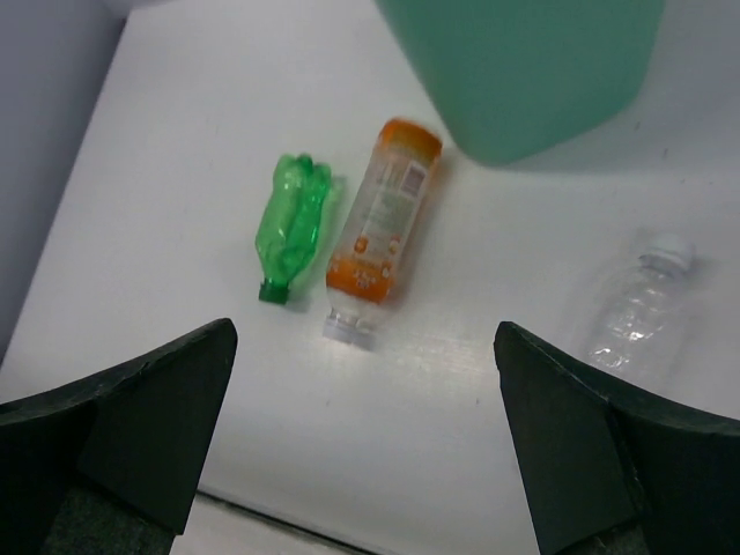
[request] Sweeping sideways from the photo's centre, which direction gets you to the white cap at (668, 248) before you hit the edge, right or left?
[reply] right
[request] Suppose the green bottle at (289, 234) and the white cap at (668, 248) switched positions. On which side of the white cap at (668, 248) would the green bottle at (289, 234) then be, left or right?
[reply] right
